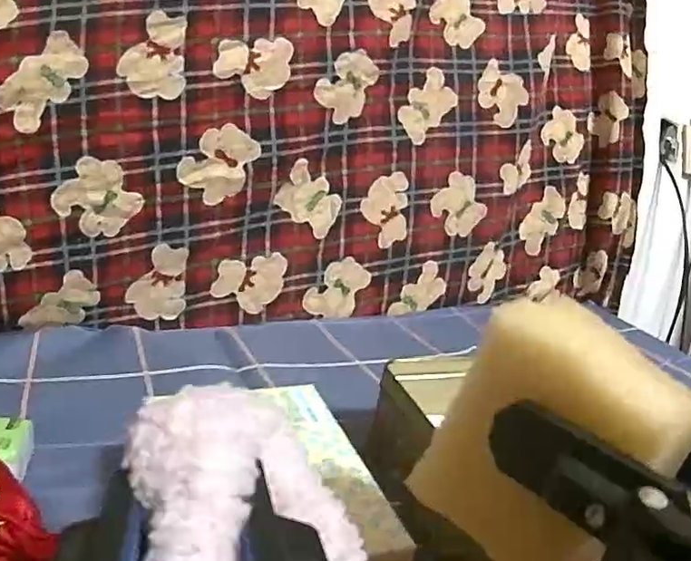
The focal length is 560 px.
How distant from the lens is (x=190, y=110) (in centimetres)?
44.0

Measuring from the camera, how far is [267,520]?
91 mm

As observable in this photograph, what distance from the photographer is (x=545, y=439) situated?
4.67 inches

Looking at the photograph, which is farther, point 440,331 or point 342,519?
point 440,331

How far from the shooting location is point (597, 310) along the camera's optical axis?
28.28 inches

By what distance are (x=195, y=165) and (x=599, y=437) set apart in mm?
413

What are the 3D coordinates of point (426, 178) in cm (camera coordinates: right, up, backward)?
(9.1, 10.9, -59.1)

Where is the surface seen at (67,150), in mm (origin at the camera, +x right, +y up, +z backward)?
(-216, 110, -396)

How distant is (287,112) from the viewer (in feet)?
1.594

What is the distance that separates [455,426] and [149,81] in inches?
15.20

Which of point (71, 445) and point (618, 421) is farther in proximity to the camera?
point (71, 445)

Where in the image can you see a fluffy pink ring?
[196,533]

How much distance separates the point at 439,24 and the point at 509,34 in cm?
9.9

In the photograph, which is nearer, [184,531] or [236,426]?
[184,531]

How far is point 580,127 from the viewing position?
68.3 centimetres

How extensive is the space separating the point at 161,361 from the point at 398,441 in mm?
209

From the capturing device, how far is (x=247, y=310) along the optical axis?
0.535 metres

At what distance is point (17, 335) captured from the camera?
409 millimetres
